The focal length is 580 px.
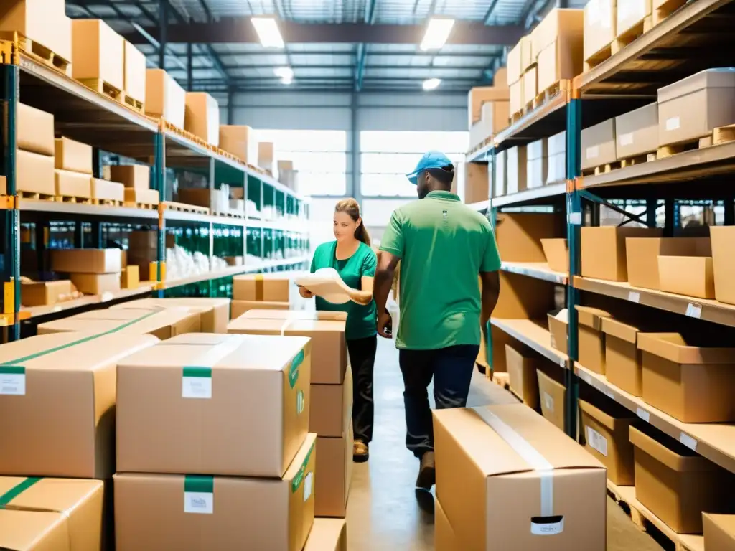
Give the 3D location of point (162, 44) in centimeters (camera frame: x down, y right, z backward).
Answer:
(-470, -416, -1174)

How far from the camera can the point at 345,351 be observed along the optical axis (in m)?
3.13

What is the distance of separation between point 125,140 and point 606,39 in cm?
464

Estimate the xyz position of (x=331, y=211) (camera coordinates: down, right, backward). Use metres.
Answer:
(-2.07, -1.14, -18.62)

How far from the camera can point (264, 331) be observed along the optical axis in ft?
9.72

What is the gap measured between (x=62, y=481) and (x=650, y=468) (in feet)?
9.06

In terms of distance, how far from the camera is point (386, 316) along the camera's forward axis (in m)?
3.67

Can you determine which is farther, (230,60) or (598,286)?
(230,60)

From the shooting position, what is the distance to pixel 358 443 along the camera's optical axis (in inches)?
163

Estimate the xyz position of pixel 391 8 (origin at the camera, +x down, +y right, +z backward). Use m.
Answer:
(-6.01, 0.54, -13.01)

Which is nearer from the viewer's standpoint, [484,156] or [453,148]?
[484,156]

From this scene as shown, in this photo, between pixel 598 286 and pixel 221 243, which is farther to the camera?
pixel 221 243

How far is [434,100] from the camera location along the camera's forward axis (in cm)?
1884

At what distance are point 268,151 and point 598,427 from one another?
794cm

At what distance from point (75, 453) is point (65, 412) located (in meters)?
0.13

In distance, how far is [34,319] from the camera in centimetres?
521

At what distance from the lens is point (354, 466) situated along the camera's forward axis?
4.09m

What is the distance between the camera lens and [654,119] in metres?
3.22

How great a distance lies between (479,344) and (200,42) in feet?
36.5

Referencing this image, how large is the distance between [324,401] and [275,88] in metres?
17.3

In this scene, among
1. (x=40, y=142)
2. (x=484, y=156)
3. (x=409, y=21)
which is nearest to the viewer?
(x=40, y=142)

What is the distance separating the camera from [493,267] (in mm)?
3330

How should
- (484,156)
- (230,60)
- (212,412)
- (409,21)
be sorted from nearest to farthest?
1. (212,412)
2. (484,156)
3. (409,21)
4. (230,60)
